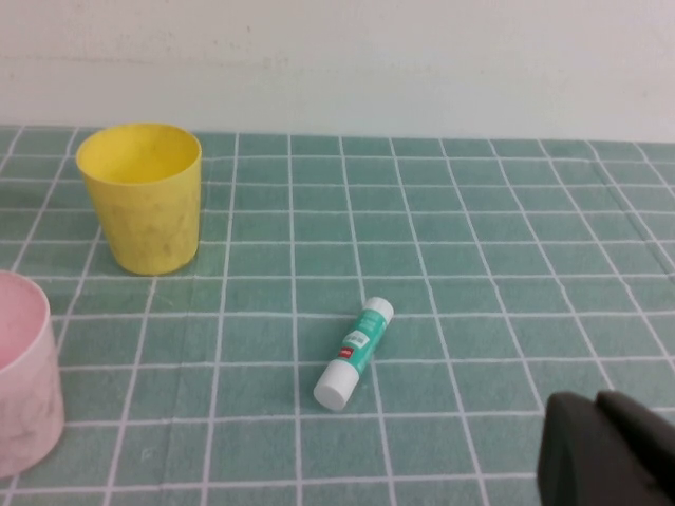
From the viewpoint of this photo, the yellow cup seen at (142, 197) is 41.4 centimetres away.
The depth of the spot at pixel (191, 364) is 39.3 centimetres.
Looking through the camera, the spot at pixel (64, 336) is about 40.3 centimetres away.
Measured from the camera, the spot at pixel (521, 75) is 62.7 centimetres away.
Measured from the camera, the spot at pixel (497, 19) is 59.0 centimetres away.
